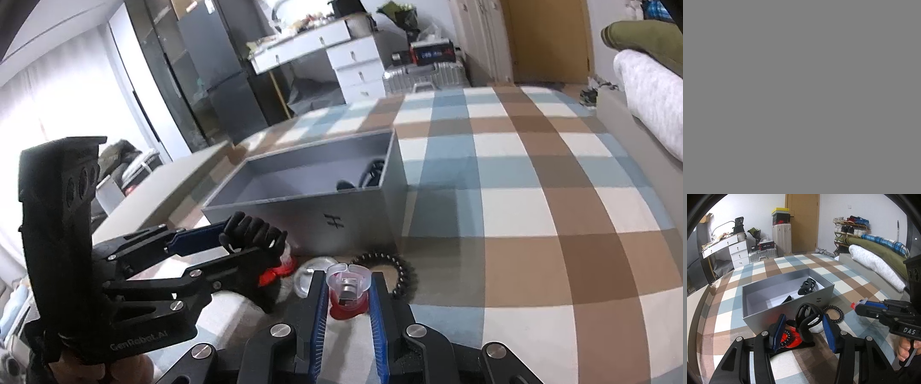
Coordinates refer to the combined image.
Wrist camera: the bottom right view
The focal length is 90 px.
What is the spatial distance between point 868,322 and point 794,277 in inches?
9.00

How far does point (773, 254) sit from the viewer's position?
1.288m

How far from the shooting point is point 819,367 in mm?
111

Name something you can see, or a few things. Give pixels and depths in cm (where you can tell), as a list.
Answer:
- grey box (787, 296): 22.8 cm
- black spiral hair tie (834, 314)
- checked bed cover (855, 287): 29.4 cm

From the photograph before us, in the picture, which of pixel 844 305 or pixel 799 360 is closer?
pixel 799 360

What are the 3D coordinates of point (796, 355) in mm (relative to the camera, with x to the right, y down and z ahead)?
(-13, 107, 128)

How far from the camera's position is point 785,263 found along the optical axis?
17.13 inches

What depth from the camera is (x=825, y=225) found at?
67.71 inches

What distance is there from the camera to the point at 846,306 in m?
0.222

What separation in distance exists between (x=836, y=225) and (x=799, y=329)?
1814 mm

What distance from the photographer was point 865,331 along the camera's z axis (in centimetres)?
15.8

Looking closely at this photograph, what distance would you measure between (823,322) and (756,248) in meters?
1.549

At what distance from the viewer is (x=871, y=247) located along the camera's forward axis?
263 mm

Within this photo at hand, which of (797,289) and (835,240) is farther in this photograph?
(835,240)

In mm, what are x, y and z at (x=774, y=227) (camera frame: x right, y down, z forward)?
(-545, -1230, 1260)

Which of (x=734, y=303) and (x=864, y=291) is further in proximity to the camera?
(x=864, y=291)

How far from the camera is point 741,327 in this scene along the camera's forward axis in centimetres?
15.8

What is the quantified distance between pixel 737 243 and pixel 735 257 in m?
0.275
